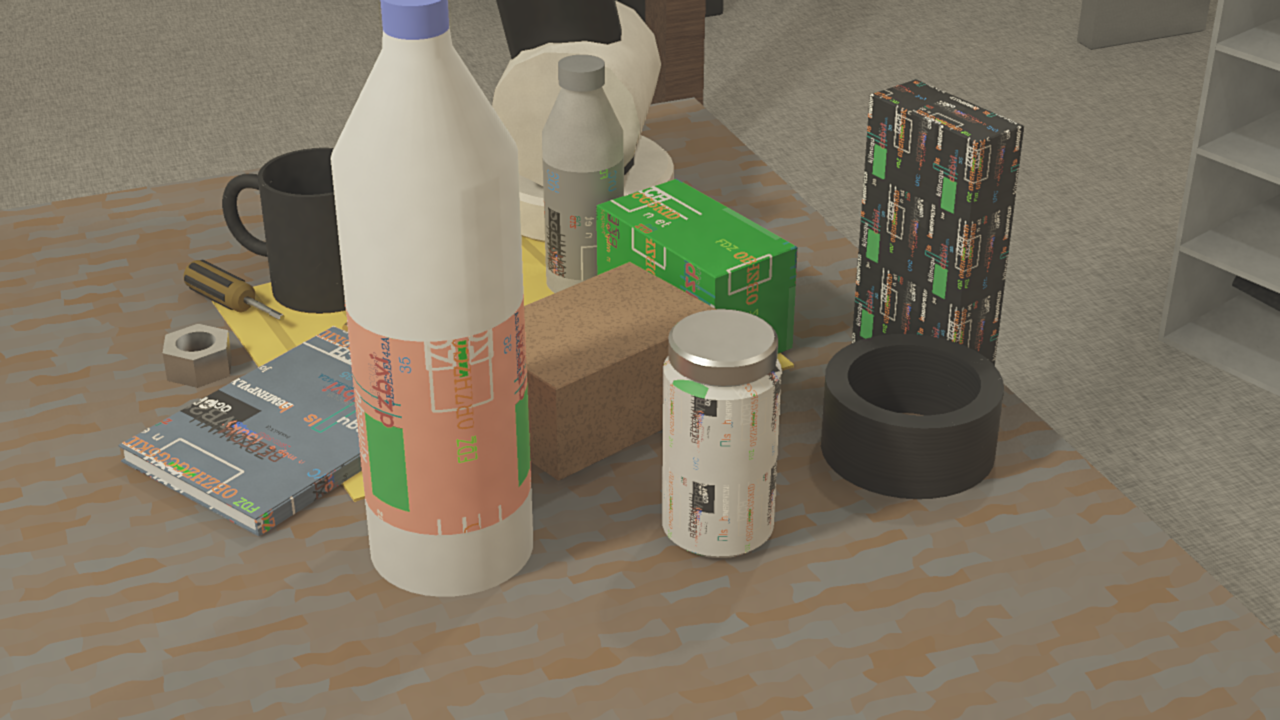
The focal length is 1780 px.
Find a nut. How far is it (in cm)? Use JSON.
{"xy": [197, 355], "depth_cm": 109.1}
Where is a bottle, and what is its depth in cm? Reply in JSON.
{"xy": [435, 314], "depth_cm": 83.7}
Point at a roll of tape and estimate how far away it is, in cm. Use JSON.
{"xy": [904, 440], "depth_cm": 97.9}
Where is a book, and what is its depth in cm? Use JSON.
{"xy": [262, 437], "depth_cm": 102.7}
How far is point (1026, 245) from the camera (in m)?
2.539
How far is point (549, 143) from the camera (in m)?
1.138
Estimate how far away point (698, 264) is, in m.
1.075
